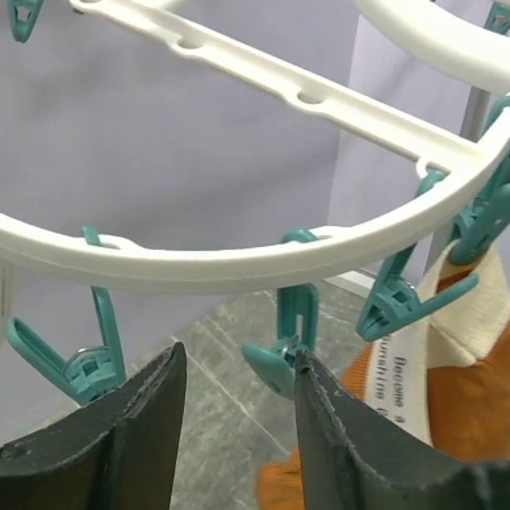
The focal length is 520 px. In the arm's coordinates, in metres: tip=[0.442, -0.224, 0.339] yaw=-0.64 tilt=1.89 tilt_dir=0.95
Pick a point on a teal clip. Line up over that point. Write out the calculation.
Teal clip: at (93, 372)
Spot straight below the gripper: below the picture
Error right in the picture ≈ -0.051 m
Error up in the picture ≈ 0.020 m
Picture right, in the arm's axes = (cos(yaw), sin(yaw)) = (cos(-0.64), sin(-0.64)) = (0.802, -0.597)
Picture up, in the arm's axes = (-sin(yaw), cos(yaw)) = (0.597, 0.802)
Move = error right × picture right + error up × picture up = -0.051 × (0.802, -0.597) + 0.020 × (0.597, 0.802) = (-0.029, 0.046) m
New position = tip + move = (0.442, -0.224) + (-0.029, 0.046) = (0.413, -0.178) m
Length of the move = √((-0.029)² + 0.046²) = 0.054 m
Already lined up (within 0.02 m)? 0.054 ≥ 0.02, so no
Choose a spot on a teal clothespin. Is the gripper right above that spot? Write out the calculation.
Teal clothespin: at (20, 26)
Spot straight below the gripper: below the picture
Error right in the picture ≈ -0.162 m
Error up in the picture ≈ 0.268 m
Picture right, in the arm's axes = (cos(yaw), sin(yaw)) = (cos(-0.64), sin(-0.64)) = (0.802, -0.597)
Picture up, in the arm's axes = (-sin(yaw), cos(yaw)) = (0.597, 0.802)
Move = error right × picture right + error up × picture up = -0.162 × (0.802, -0.597) + 0.268 × (0.597, 0.802) = (0.030, 0.312) m
New position = tip + move = (0.442, -0.224) + (0.030, 0.312) = (0.472, 0.088) m
Length of the move = √(0.030² + 0.312²) = 0.313 m
Lined up (within 0.02 m)? 0.313 ≥ 0.02, so no
